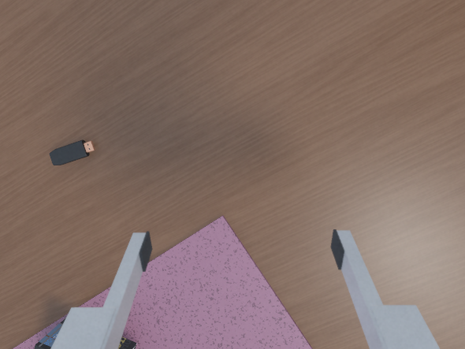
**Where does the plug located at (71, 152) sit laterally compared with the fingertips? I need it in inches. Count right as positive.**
-5

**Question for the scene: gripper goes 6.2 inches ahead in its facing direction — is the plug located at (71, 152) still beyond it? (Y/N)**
N

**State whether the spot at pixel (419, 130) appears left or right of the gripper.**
right

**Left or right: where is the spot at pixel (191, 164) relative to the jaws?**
left

